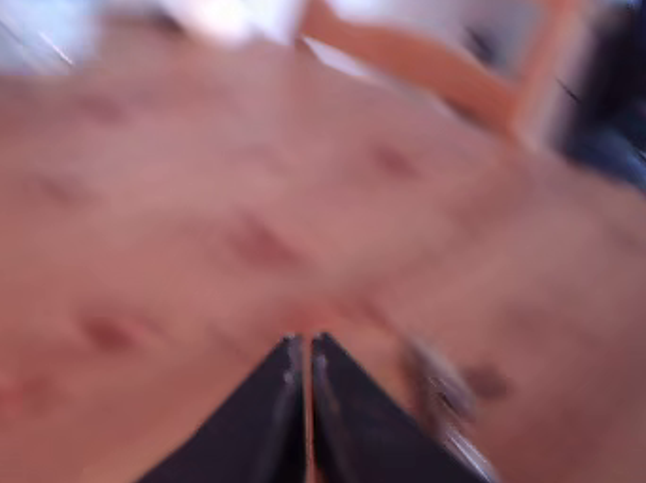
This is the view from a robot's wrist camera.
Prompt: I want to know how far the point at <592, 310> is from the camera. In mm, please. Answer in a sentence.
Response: Along the camera's viewing axis, the point at <592, 310> is 545 millimetres out.

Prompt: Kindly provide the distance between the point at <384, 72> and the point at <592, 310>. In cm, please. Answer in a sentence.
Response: A straight line from the point at <384, 72> to the point at <592, 310> would be 48.3 centimetres long.

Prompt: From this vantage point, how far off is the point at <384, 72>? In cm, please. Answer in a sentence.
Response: Measured from the camera, the point at <384, 72> is 95.7 centimetres away.

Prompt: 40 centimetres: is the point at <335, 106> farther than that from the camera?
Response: yep

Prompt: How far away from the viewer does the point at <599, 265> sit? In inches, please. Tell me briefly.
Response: The point at <599, 265> sits 23.7 inches from the camera.

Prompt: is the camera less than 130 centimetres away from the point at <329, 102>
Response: yep

